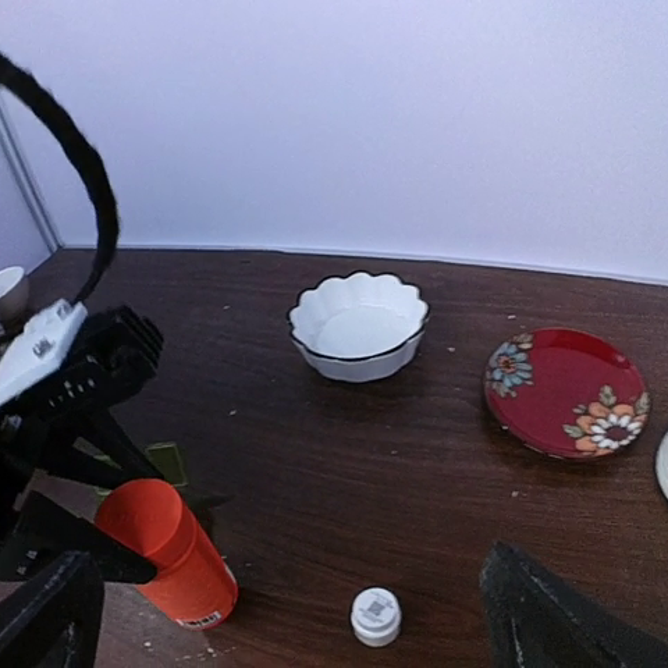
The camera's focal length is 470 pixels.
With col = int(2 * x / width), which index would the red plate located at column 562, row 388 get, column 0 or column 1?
column 1
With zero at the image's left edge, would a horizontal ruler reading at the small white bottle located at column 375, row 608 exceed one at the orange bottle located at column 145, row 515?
yes
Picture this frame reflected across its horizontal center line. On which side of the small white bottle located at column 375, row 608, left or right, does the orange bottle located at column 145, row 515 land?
left
